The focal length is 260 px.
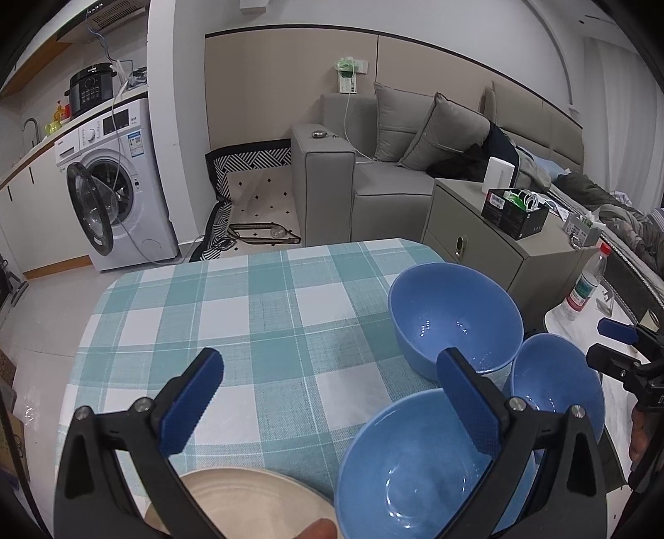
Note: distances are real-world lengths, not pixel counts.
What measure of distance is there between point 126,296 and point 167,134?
2.733ft

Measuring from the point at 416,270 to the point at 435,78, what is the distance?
68.68 inches

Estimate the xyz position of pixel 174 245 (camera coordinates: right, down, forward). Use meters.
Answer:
(-0.799, -0.155, 1.124)

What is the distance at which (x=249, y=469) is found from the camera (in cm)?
16.7

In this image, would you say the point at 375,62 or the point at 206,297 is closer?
the point at 206,297

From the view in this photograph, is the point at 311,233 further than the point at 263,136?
No

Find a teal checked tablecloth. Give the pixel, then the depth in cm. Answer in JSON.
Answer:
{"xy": [248, 331], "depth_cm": 33.3}

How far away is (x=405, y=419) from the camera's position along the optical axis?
183 millimetres

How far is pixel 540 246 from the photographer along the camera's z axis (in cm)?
45.6

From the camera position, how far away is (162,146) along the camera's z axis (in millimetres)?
821

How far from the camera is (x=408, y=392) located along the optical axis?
269 millimetres

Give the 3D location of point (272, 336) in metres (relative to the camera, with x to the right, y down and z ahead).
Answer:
(-0.078, 0.082, 0.329)

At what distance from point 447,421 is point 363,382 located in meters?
0.118

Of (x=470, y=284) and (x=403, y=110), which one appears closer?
(x=470, y=284)

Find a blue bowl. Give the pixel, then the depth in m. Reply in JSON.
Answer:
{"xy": [407, 468], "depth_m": 0.182}

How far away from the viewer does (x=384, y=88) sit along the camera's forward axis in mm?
1079

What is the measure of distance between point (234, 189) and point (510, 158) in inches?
65.85

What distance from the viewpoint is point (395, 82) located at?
1.256 meters

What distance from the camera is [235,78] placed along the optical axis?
108.2 cm
